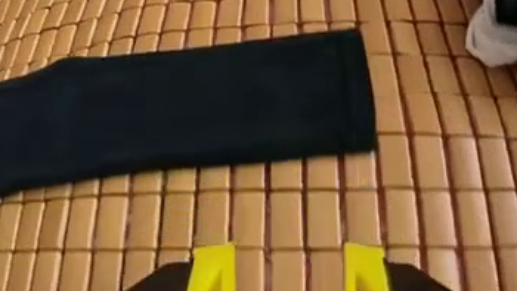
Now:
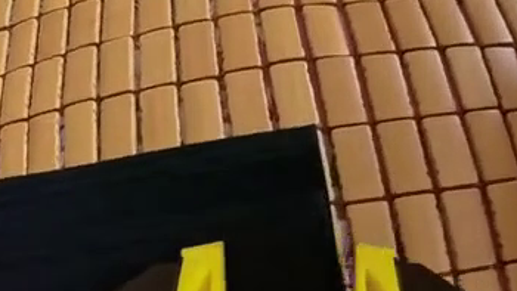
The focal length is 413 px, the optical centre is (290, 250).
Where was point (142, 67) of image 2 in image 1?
[276, 288]
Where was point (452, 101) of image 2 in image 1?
out of view
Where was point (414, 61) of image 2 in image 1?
out of view
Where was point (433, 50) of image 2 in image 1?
out of view
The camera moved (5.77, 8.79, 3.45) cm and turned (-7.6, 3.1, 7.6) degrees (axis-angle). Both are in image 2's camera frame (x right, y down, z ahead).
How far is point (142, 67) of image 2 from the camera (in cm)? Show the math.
Same point in image 1: (276, 288)
Lens distortion: too large to triangulate
Depth ≈ 19.7 cm
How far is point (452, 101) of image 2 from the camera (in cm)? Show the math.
Same point in image 1: out of view, so can't triangulate
Depth ≈ 18.6 cm
